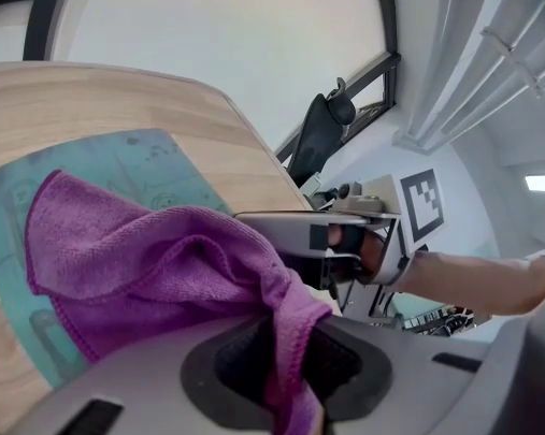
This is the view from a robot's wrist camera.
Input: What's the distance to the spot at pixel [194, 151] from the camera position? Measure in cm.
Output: Looks like 21.1 cm.
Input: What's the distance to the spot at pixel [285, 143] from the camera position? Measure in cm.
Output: Looks like 148.9 cm.
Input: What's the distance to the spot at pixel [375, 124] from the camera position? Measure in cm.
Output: Looks like 183.0 cm.
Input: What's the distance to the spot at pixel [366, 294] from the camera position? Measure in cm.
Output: Looks like 12.6 cm.
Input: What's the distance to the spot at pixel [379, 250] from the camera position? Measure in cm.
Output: Looks like 10.9 cm.
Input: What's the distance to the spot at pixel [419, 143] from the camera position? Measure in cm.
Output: Looks like 211.4 cm.
